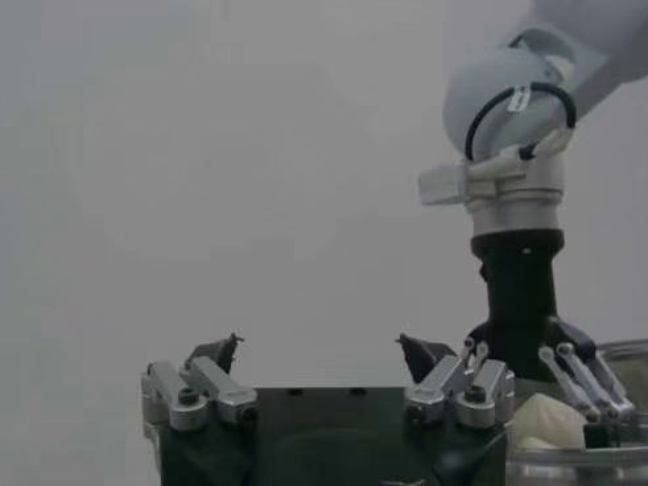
Input: how far away is pixel (48, 189) from the camera in this shot
Tell me briefly.
Output: 614 mm from the camera.
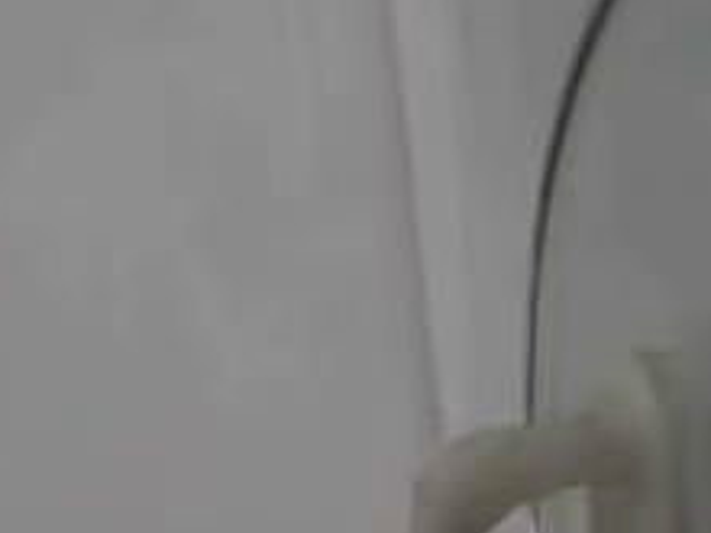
Input: how far away is pixel (172, 250) from the camera in this shot
Tell me briefly.
Output: 481 mm from the camera.
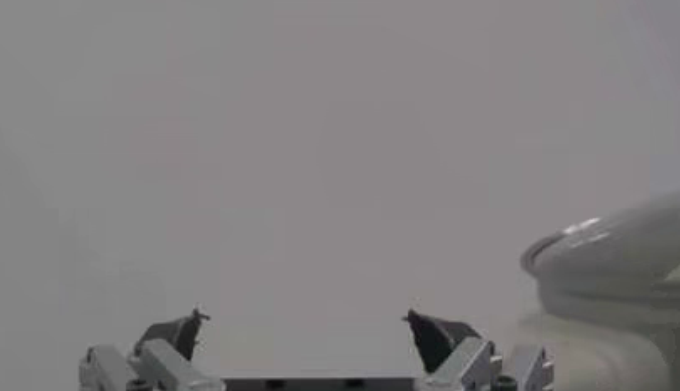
Input: how far away is pixel (94, 198) from the camera in this shot
Tell me briefly.
Output: 489 mm from the camera.
